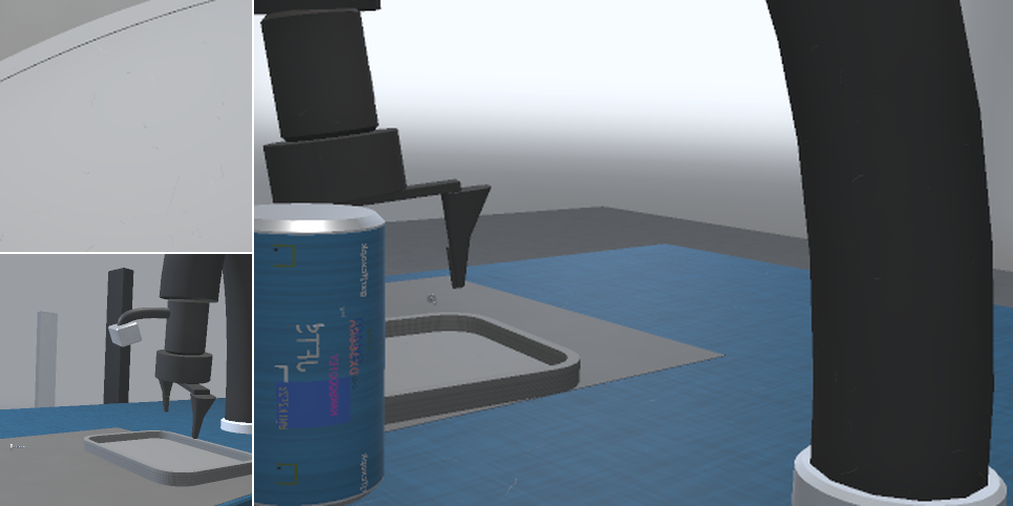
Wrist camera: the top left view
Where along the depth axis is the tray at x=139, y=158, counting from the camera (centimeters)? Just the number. 15.7
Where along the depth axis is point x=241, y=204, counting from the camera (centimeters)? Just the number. 16.8
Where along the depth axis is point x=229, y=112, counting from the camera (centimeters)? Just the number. 15.6
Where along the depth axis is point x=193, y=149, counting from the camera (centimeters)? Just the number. 15.9
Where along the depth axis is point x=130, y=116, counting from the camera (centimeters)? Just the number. 15.3
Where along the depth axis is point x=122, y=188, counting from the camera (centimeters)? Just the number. 16.0
